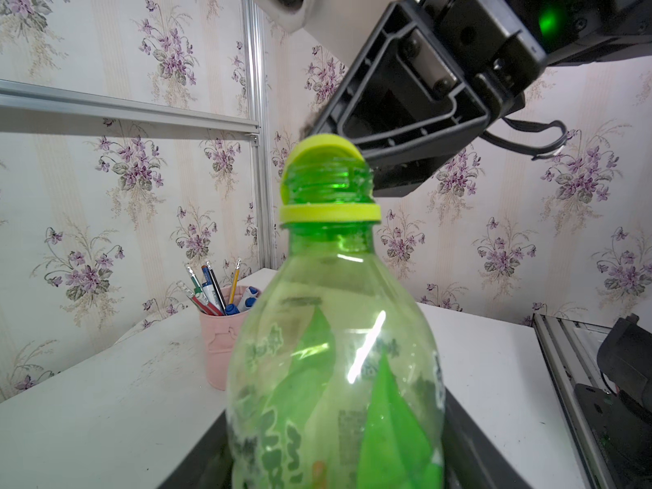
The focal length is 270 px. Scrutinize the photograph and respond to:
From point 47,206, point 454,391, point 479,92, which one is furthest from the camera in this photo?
point 47,206

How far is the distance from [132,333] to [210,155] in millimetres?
405

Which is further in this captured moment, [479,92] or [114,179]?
[114,179]

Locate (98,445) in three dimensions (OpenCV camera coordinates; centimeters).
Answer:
(-26.6, 22.1, 34.3)

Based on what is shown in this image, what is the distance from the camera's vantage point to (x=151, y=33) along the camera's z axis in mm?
558

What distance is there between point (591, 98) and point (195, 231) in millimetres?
867

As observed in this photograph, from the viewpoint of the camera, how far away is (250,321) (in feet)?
0.250

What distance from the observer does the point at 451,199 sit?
0.627m

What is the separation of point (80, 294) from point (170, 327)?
151 mm

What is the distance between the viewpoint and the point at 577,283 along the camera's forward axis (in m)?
0.544

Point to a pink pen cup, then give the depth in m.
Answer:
(220, 338), 0.388 m

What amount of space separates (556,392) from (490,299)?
0.817 ft

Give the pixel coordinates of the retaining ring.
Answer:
(330, 213)

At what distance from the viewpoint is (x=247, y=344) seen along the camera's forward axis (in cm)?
7.2

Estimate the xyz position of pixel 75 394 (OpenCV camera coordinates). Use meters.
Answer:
(-0.352, 0.199, 0.415)

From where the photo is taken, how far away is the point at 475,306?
0.653 metres

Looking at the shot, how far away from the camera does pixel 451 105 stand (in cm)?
12.0

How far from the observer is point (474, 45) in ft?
0.371

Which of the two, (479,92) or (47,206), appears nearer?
(479,92)
